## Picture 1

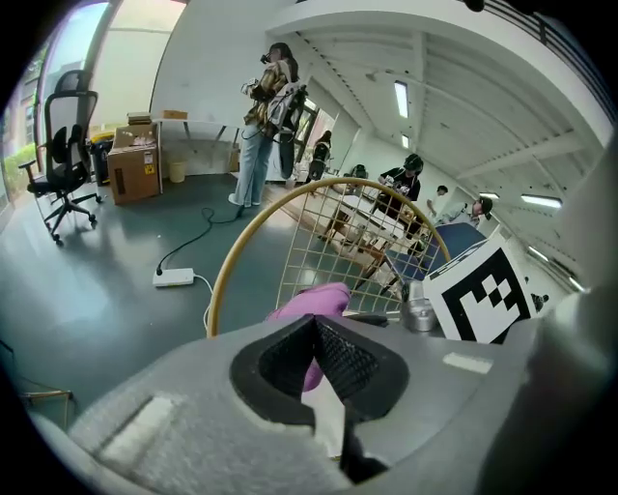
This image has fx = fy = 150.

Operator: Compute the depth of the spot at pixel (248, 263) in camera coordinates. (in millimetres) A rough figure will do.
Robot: Relative to the camera, the spot at pixel (248, 263) sits at a depth of 893 mm.
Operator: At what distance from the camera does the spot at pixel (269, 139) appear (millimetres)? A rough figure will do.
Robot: The camera depth at the spot at pixel (269, 139) is 1091 mm.
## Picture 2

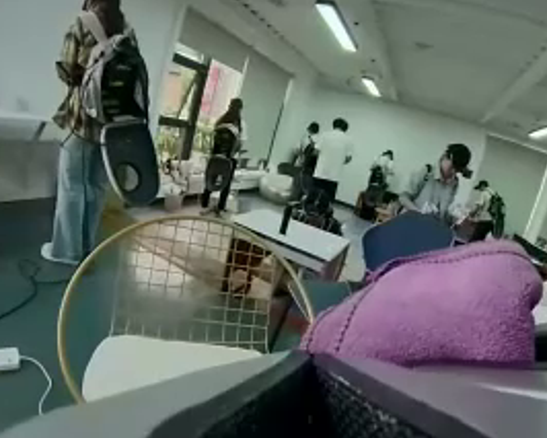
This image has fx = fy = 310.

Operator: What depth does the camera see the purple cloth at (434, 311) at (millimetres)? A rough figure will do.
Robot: Measured from the camera, the purple cloth at (434, 311) is 95 mm away.
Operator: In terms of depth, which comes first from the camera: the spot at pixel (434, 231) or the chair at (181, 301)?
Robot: Out of the spot at pixel (434, 231) and the chair at (181, 301), closest to the camera is the spot at pixel (434, 231).
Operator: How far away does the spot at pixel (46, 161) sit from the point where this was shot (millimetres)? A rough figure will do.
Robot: The spot at pixel (46, 161) appears at a camera distance of 2294 mm.
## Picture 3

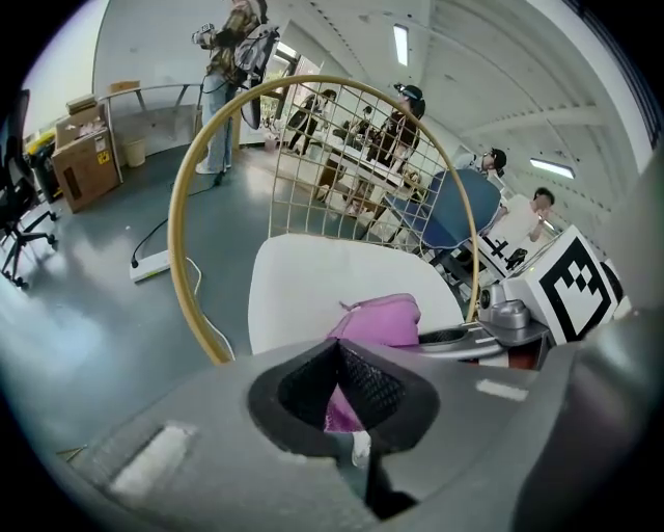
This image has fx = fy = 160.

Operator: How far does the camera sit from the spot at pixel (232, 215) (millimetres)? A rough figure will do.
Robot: In camera coordinates, the spot at pixel (232, 215) has a depth of 832 mm.
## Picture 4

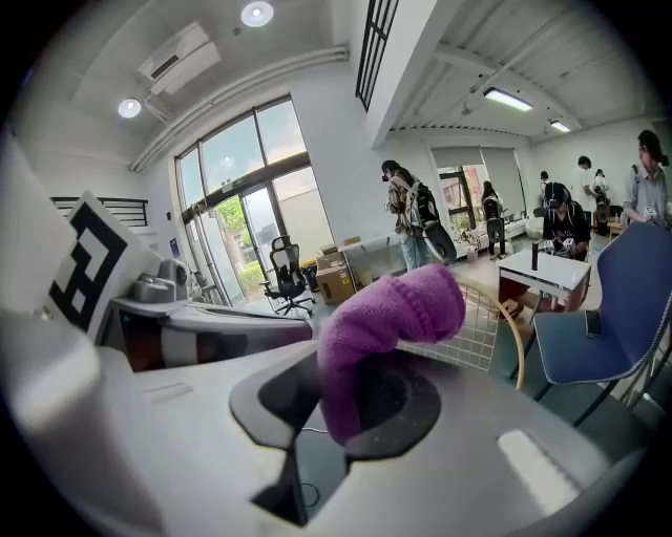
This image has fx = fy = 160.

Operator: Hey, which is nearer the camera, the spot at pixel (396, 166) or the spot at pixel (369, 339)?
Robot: Between the spot at pixel (369, 339) and the spot at pixel (396, 166), the nearer to the camera turns out to be the spot at pixel (369, 339).
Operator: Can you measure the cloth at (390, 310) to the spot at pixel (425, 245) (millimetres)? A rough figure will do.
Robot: The vector from the cloth at (390, 310) to the spot at pixel (425, 245) has a length of 1823 mm.
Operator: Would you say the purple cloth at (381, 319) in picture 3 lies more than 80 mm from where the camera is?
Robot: Yep.
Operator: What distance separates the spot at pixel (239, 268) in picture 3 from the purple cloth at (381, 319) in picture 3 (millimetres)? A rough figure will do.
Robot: The Euclidean distance from the spot at pixel (239, 268) in picture 3 to the purple cloth at (381, 319) in picture 3 measures 698 mm.
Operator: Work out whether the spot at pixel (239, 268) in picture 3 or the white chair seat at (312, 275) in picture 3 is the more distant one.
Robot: Checking the spot at pixel (239, 268) in picture 3 against the white chair seat at (312, 275) in picture 3, the farther from the camera turns out to be the spot at pixel (239, 268) in picture 3.
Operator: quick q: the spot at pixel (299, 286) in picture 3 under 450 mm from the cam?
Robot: Yep.
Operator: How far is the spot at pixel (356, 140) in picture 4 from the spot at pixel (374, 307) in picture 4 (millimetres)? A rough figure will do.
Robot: Going straight from the spot at pixel (356, 140) in picture 4 to the spot at pixel (374, 307) in picture 4 covers 3356 mm.
